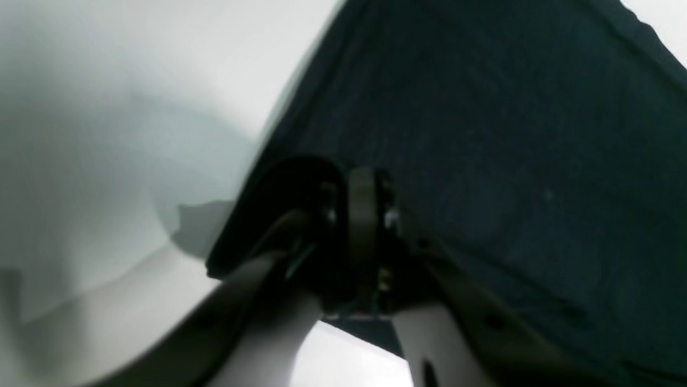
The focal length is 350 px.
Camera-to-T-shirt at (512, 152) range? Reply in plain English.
The depth of the T-shirt at (512, 152) is 24.0 centimeters.

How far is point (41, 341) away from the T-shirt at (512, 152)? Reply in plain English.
Point (41, 341) and the T-shirt at (512, 152) sit about 27.3 centimeters from each other.

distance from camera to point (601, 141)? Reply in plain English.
Measured from the camera, point (601, 141) is 27.2 centimeters away.

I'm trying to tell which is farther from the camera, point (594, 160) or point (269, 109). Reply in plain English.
From the camera's viewpoint, the farther of point (594, 160) and point (269, 109) is point (594, 160).

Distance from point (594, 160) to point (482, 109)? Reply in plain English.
Measured in 3D, the distance from point (482, 109) to point (594, 160) is 11.4 centimeters.

